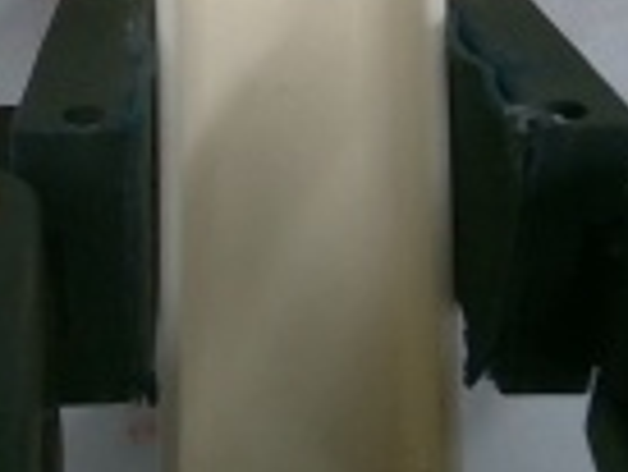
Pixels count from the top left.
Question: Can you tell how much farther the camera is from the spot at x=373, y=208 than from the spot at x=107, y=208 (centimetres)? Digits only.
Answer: 3.2

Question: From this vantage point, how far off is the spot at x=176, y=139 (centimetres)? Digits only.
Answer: 8.3

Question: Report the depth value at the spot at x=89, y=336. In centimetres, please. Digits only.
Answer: 7.0

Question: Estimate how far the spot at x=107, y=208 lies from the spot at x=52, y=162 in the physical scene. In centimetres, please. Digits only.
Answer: 0.5

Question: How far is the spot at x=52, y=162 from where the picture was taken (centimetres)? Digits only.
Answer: 6.6

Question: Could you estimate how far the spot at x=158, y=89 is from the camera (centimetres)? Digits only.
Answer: 7.9

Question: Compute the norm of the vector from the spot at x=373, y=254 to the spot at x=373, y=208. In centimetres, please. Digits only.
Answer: 0.5

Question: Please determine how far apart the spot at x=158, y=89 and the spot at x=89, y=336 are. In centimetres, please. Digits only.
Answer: 2.1

